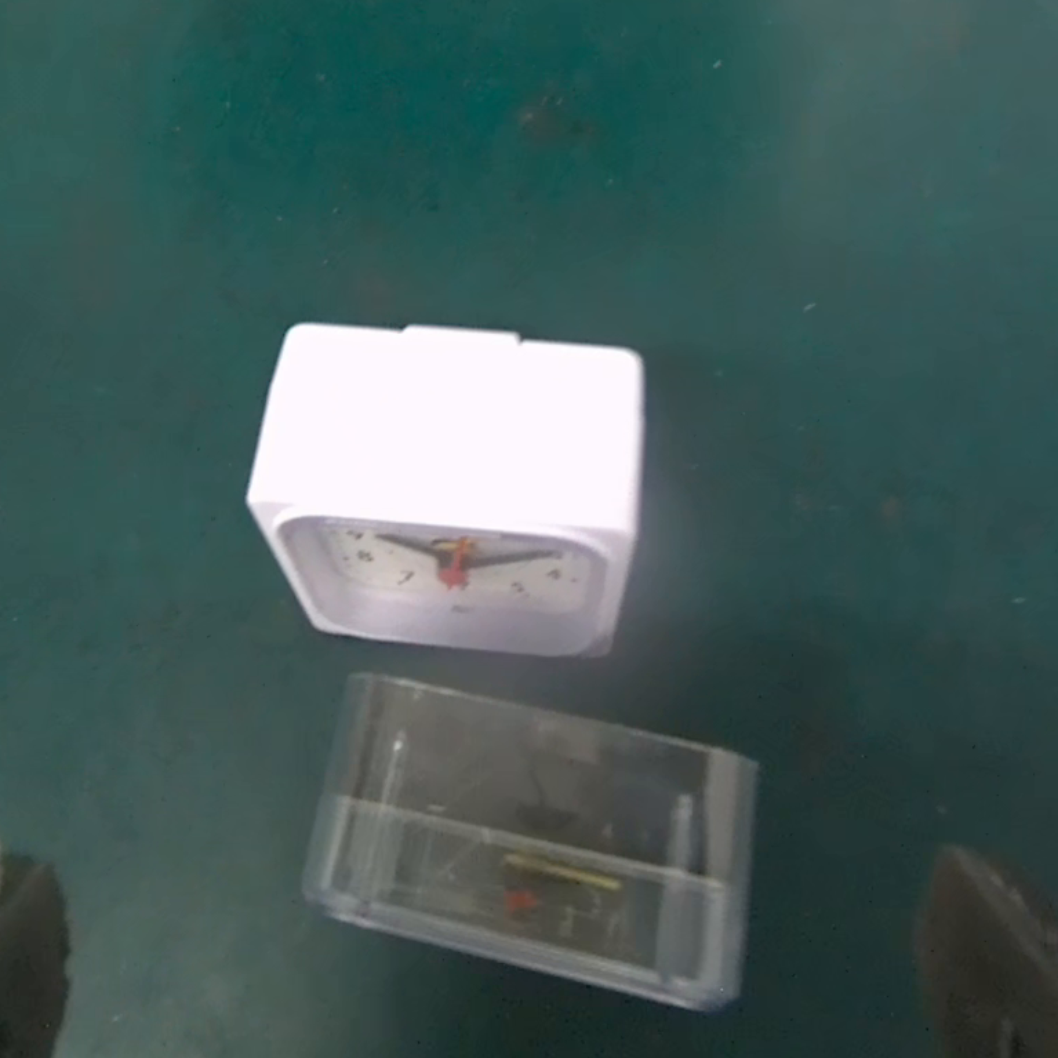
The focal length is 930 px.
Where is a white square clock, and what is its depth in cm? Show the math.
Pixel: (443, 494)
Edges: (254, 468), (637, 504)
Size in pixels = √((637 − 254)² + (504 − 468)²) = 385 px
Physical size ≈ 6.0 cm
Depth = focal length × physical size ÷ size in pixels = 930 × 6.0 ÷ 385 = 14.5 cm
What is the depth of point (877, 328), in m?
0.221
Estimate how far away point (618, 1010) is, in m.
0.166
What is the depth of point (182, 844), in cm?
17.9
